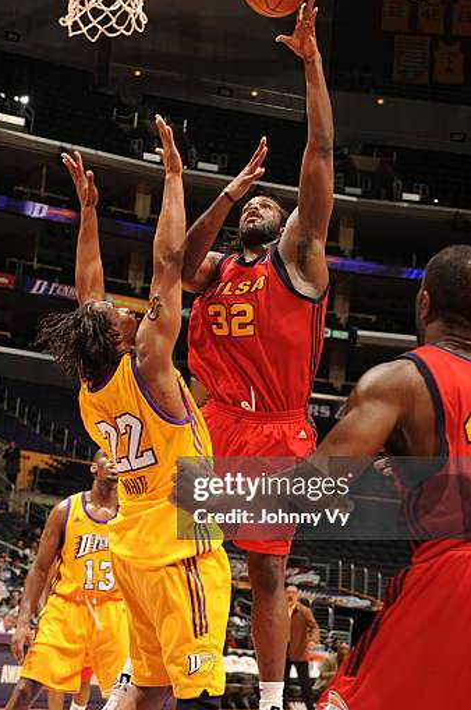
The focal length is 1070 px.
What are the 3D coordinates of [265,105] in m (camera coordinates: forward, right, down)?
(31.67, 0.89, -7.39)

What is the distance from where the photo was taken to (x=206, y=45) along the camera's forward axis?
3184cm

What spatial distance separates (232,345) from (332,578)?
17.4 meters

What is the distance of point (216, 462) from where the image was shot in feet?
17.6

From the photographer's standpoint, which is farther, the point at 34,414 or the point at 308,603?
the point at 34,414

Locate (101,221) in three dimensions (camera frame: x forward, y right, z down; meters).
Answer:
(27.83, -3.50, -3.48)

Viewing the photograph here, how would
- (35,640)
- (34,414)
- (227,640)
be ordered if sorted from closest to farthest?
(35,640) → (227,640) → (34,414)

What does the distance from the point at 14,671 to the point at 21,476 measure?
10.3 metres

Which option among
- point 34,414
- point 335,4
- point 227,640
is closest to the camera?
point 227,640

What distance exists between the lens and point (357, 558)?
79.3 ft

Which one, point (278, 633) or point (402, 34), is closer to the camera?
point (278, 633)

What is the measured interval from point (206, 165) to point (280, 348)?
23.6 metres

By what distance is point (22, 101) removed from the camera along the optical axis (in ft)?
92.2

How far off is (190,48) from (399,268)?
29.7ft

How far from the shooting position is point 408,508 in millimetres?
3496

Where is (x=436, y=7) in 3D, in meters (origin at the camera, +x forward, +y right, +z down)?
(32.68, 6.17, -10.62)

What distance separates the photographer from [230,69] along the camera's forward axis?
31.9 m

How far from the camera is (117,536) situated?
4925 mm

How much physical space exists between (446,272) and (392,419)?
0.57 m

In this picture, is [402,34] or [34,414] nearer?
[34,414]

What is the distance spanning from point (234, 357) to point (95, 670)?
391cm

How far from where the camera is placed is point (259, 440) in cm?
573

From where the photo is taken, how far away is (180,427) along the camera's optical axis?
4869mm
